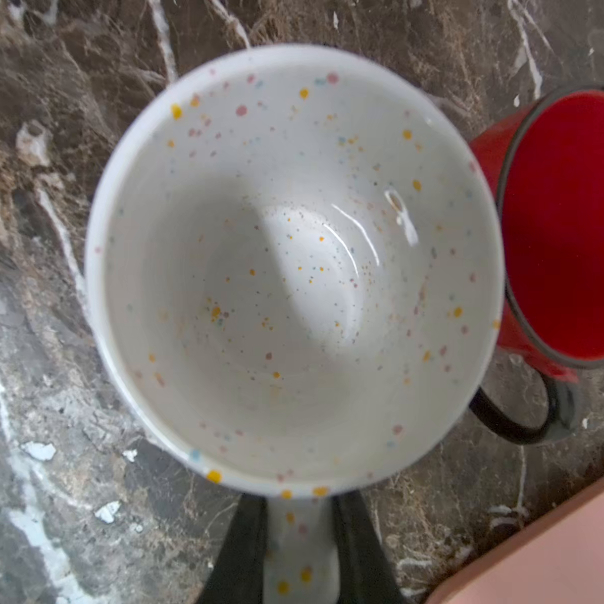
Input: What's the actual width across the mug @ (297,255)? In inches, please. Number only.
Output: 3.5
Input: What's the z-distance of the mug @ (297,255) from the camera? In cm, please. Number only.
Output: 12.6
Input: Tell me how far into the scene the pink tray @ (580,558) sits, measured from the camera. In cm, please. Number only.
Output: 23.6
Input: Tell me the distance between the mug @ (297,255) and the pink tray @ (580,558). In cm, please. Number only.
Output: 29.1
